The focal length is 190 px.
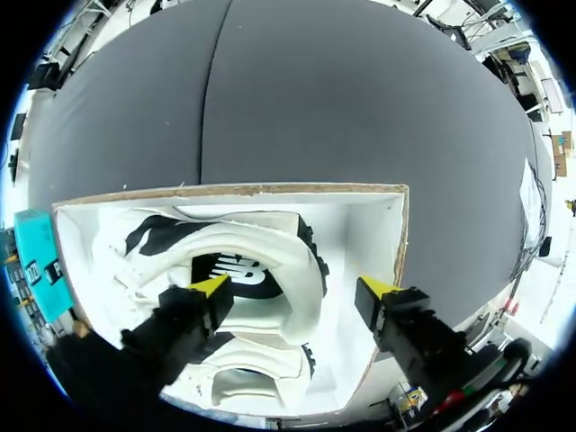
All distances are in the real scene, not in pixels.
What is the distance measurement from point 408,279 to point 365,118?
0.733 feet

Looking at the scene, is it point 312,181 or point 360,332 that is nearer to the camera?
point 360,332

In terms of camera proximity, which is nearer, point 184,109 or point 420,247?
point 184,109

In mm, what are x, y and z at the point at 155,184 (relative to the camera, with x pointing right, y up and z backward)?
(-168, 34, -187)

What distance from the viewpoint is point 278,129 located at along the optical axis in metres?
0.188

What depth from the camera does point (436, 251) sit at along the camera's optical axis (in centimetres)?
22.1

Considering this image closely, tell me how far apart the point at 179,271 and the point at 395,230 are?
0.151 m

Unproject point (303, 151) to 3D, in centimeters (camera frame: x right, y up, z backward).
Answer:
(1.2, 6.3, -19.3)

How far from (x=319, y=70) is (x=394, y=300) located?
9.28 inches

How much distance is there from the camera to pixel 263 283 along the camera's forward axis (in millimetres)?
158

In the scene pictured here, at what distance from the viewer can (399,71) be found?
0.181 meters

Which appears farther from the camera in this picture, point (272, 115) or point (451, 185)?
point (451, 185)

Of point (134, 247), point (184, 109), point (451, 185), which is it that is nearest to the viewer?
point (134, 247)

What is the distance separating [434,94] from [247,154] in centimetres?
29.2

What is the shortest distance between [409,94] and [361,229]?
20.8 cm

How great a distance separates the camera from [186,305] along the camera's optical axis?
63 mm

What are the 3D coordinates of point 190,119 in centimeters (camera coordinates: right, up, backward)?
(-11.9, 10.8, -18.0)

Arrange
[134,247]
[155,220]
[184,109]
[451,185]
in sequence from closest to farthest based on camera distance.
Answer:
[134,247] → [155,220] → [184,109] → [451,185]

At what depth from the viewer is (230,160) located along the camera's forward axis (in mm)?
190

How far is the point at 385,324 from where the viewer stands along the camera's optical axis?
0.065m

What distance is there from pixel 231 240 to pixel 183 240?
0.037m

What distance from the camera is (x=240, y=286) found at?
6.25 inches

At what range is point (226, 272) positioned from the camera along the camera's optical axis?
0.159 m
